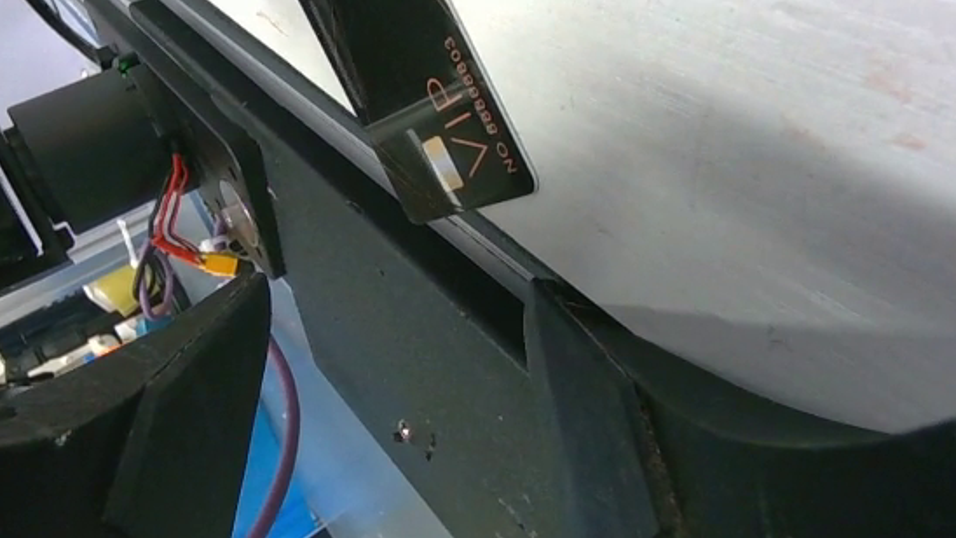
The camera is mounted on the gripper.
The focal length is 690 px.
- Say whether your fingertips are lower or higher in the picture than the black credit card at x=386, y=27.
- Lower
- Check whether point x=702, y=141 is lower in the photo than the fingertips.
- No
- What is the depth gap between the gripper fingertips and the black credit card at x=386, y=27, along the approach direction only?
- Approximately 1.2 in
